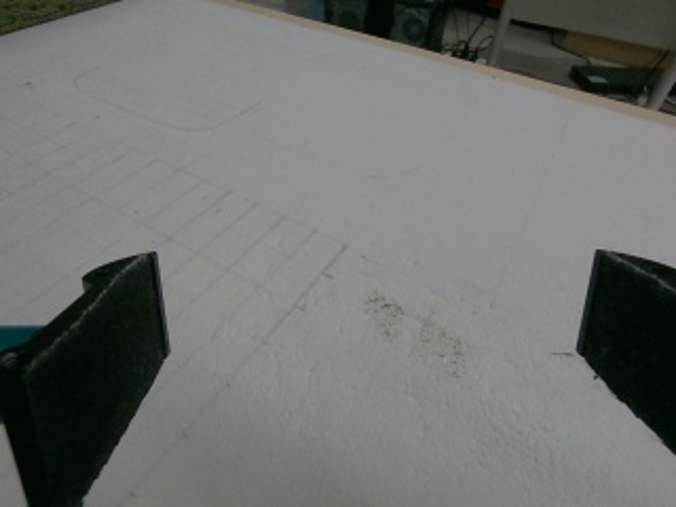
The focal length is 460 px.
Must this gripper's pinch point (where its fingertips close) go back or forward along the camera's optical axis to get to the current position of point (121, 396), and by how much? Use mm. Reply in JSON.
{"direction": "back", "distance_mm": 38}

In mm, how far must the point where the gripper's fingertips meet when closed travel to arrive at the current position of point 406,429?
85

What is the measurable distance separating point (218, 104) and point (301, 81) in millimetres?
75

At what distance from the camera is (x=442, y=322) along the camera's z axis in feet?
0.683

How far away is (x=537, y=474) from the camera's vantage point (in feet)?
0.536

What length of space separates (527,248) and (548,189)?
0.063 meters

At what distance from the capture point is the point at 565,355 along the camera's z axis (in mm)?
200

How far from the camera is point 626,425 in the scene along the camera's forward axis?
179 mm

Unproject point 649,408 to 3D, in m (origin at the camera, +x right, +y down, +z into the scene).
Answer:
(0.051, 0.025, 0.076)

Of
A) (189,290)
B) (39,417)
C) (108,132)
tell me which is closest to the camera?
(39,417)

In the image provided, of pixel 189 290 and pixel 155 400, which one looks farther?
pixel 189 290

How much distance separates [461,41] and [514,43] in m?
0.377

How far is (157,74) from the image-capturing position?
0.369 m

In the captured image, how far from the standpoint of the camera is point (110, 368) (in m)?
0.071

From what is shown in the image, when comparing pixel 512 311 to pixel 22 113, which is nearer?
pixel 512 311

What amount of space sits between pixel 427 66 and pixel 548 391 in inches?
12.56

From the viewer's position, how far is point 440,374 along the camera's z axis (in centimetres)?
18.9

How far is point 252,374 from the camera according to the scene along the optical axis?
7.16 inches

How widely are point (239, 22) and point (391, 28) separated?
53.38 inches

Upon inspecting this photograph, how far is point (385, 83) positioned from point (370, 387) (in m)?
0.280

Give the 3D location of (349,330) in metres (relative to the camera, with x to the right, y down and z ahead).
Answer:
(0.005, 0.034, 0.201)

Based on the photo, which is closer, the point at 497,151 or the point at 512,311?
the point at 512,311

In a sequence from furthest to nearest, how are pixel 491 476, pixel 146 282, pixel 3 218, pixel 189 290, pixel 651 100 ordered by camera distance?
pixel 651 100 > pixel 3 218 > pixel 189 290 > pixel 491 476 > pixel 146 282

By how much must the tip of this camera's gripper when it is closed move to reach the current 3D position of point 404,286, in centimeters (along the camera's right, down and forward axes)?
(2.7, 0.9, 11.0)

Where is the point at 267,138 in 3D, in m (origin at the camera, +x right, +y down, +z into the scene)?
(-0.048, -0.078, 0.309)

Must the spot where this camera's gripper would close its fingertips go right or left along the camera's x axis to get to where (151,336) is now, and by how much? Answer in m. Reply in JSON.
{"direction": "left", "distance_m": 0.040}

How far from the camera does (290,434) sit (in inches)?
6.54
